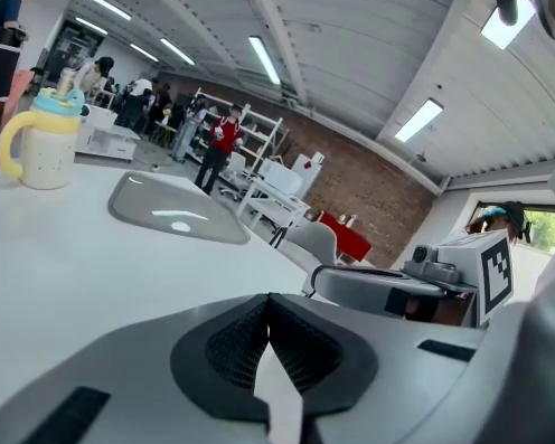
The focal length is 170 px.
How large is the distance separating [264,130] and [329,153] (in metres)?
1.613

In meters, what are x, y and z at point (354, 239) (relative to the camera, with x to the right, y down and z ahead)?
(1.504, 0.365, 3.202)

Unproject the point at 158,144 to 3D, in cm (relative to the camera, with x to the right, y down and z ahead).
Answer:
(-269.5, -172.0, 309.4)

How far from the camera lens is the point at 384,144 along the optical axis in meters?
3.164

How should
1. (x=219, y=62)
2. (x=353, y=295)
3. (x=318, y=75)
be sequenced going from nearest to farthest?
(x=353, y=295)
(x=318, y=75)
(x=219, y=62)

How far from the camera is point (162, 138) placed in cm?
301.7

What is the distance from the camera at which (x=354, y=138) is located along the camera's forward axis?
3.283m

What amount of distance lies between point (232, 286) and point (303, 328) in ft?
0.844

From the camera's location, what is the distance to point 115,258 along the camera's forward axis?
0.623ft

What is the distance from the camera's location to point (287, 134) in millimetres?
3708

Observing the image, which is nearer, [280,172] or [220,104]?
[280,172]

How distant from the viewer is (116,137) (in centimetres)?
153.1

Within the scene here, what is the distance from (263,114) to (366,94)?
2.492 meters

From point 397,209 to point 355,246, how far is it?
1377mm

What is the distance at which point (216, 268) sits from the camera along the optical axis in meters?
0.320

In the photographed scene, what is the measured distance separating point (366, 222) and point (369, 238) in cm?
38.5

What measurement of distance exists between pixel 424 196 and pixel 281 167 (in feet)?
11.788

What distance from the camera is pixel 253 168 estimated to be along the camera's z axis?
3.625 m

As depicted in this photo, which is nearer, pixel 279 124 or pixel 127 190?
pixel 127 190

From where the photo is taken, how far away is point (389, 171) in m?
3.327

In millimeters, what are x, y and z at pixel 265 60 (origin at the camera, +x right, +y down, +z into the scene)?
(-165, -2684, 2124)

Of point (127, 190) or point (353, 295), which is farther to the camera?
point (127, 190)

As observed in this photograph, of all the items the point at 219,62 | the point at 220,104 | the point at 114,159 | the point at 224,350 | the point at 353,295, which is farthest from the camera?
the point at 220,104
